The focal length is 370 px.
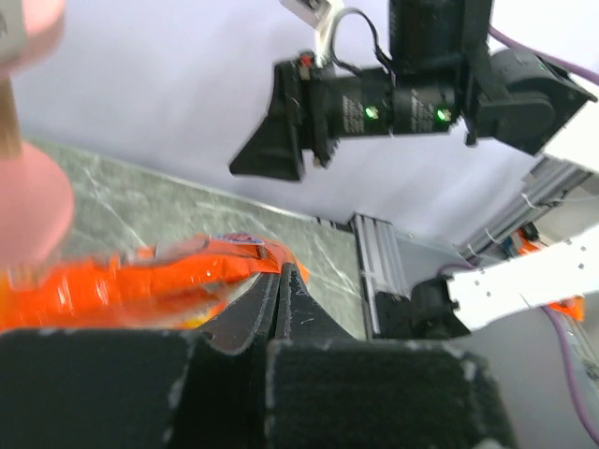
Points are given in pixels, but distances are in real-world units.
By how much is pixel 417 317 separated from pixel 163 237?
390 mm

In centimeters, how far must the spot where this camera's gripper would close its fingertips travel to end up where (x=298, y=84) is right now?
19.3

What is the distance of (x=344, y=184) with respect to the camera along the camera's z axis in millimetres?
724

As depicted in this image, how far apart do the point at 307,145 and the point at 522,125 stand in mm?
173

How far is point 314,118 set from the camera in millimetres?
312

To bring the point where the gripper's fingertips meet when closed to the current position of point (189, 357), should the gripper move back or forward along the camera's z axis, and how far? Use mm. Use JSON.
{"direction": "back", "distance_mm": 114}

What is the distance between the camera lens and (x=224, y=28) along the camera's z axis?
1.684ft

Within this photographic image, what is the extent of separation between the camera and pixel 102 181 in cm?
58.0

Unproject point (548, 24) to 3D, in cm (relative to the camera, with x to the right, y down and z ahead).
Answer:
(34.3, -27.7, 49.6)

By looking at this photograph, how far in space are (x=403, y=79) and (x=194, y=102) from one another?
400mm

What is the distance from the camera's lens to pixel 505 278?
1.466ft

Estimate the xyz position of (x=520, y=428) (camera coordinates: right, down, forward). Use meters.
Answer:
(0.362, 0.328, 0.588)

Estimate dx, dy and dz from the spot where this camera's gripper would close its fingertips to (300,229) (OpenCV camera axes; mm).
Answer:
(11, -12, 539)

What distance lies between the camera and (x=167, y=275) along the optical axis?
5.56 inches

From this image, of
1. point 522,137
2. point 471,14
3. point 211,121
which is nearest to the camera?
point 471,14

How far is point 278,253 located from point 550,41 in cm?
58.3

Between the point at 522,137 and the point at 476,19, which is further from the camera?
the point at 522,137

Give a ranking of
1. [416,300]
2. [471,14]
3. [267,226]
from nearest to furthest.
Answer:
[471,14] → [416,300] → [267,226]

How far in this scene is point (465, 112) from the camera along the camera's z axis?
0.30 metres

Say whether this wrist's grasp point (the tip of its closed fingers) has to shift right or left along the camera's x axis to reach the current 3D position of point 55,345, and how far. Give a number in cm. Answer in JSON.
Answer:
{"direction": "left", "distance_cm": 1.6}

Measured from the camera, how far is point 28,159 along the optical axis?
32.0 centimetres

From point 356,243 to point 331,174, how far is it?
145 mm

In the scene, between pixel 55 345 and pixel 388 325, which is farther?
pixel 388 325

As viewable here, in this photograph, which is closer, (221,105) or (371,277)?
(221,105)

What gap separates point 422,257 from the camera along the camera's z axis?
2.532 ft

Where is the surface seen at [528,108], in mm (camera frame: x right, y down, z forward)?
(170, -87, 268)

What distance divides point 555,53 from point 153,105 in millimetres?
613
